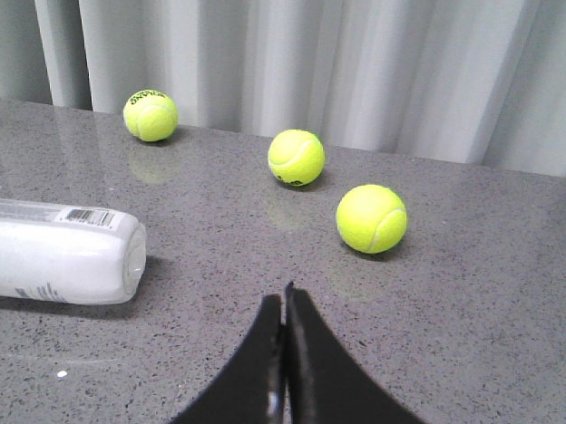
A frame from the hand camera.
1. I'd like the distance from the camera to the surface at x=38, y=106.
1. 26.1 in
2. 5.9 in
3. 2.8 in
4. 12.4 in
1.
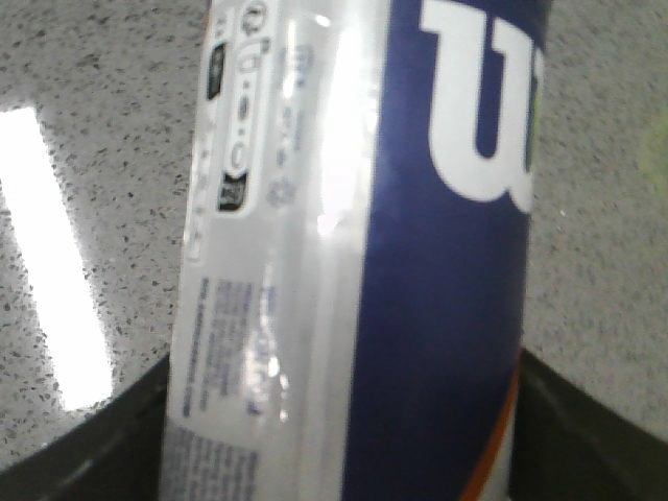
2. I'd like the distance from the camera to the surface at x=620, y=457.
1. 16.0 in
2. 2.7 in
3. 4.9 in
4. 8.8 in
2.
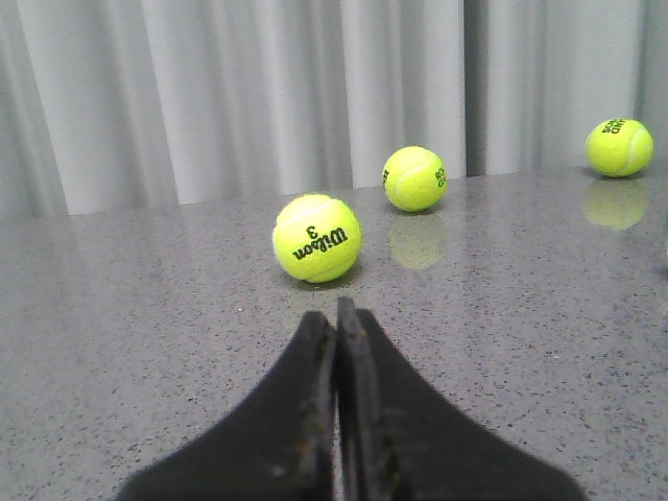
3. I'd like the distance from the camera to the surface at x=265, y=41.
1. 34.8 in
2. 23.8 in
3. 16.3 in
2.
